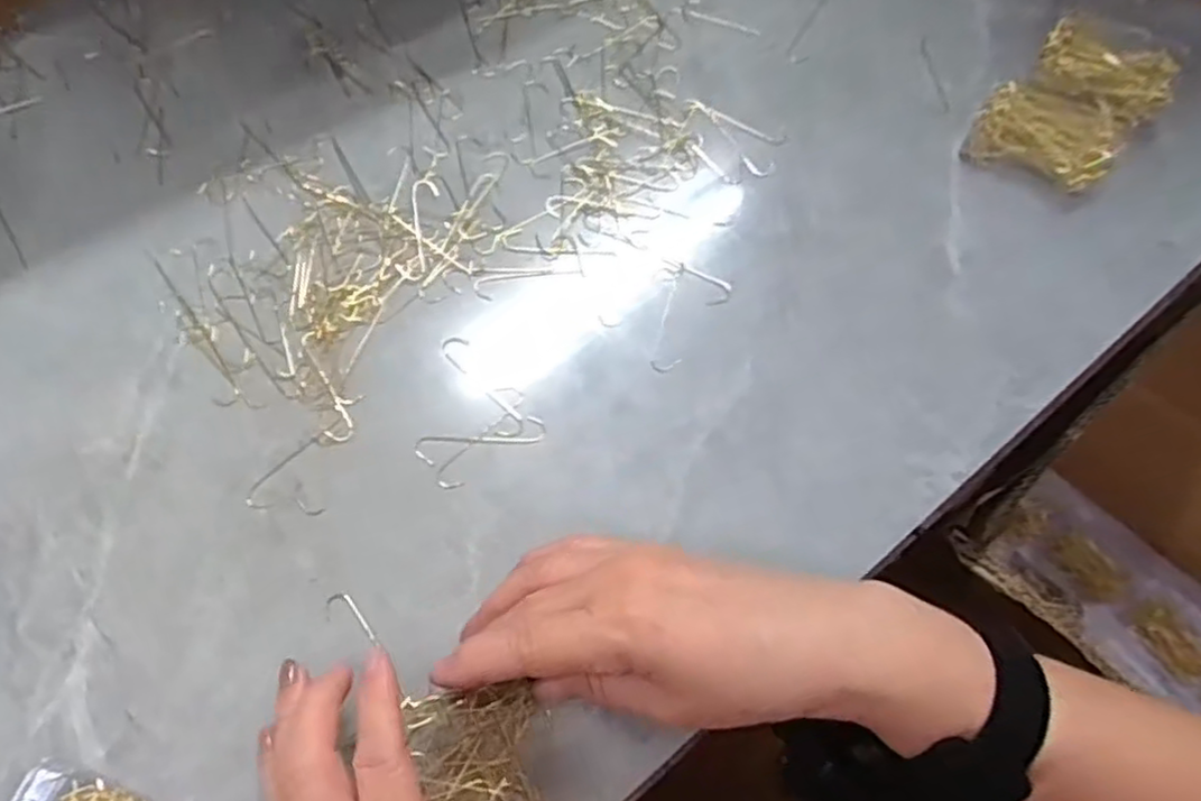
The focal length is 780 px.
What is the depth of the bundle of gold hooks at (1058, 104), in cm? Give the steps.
Edges: (963, 154), (1178, 64)
True span ≈ 13.2 cm
Apparent span = √((1178 − 963)² + (154 − 64)²) = 233 px
Depth = focal length × true span / apparent span = 780 × 13.2 / 233 = 44.2 cm
